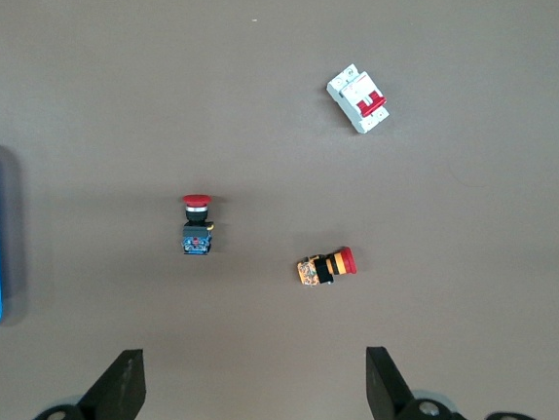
Estimate the depth separation of the spot at pixel 236,419 relative to the spot at pixel 136,2. Round it. Reply in plain English.
Just about 9cm.
Please determine how far apart the spot at pixel 236,419 and the spot at pixel 254,151 are. Round it. Reply in plain English.
About 41cm.
Estimate the camera's range to the spot at pixel 558,297. Round it. Reply in plain English.
Approximately 54cm.
Based on this photo, what's the distance between the spot at pixel 295,268 and the spot at pixel 558,297? Round it. Reply in plain English.
Looks like 39cm.
how about the spot at pixel 558,101, is it farther than 100cm from the camera
no
Check whether the distance from the camera to the spot at pixel 254,151 is below 75cm.
yes
What is the direct line distance between the spot at pixel 558,101 and the spot at pixel 136,2? Round it. Reply in plain English.
Around 57cm, point to point.
how far away is the spot at pixel 295,268 from the camera in this shot
Round it. Reply in plain English.
It's roughly 54cm from the lens.
